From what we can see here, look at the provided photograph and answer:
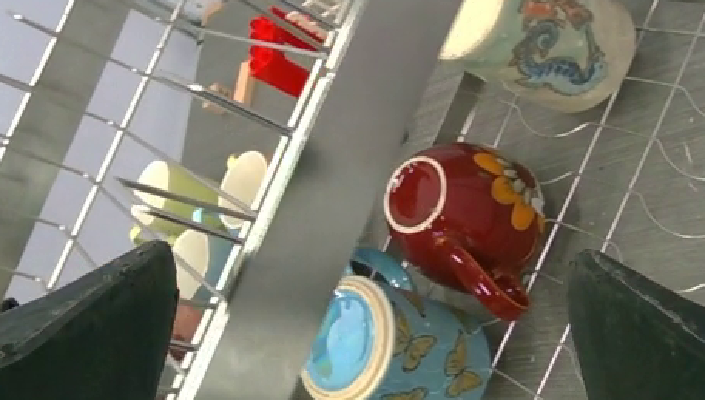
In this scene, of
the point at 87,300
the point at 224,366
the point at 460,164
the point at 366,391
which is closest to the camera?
the point at 87,300

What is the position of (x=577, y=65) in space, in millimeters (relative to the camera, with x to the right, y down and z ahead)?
(149, -89, 431)

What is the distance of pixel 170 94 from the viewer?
1120mm

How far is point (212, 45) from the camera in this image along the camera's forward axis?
3.441 ft

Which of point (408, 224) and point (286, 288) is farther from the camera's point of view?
point (408, 224)

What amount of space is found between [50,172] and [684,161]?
0.41m

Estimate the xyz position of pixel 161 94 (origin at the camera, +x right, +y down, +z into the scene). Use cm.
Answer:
(-31.4, -17.4, 111.1)

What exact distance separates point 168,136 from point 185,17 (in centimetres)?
21.3

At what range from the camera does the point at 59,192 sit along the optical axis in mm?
954

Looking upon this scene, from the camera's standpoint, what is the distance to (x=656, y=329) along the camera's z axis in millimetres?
100

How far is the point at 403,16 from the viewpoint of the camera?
0.17 metres

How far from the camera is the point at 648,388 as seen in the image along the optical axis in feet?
0.34

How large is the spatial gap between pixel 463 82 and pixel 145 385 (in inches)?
20.80

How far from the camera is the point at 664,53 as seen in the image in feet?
1.63

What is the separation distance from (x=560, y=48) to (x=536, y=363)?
0.24 m

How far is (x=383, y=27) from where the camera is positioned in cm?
16.4

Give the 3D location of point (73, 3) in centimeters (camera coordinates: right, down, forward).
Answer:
(-14.2, -10.0, 34.4)

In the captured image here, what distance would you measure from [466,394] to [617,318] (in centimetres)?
36.1

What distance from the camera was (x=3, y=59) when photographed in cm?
93.7

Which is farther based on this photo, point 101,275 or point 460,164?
point 460,164

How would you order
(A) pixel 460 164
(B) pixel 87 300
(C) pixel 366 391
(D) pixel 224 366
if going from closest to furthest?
1. (B) pixel 87 300
2. (D) pixel 224 366
3. (C) pixel 366 391
4. (A) pixel 460 164

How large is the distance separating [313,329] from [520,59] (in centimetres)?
28.4
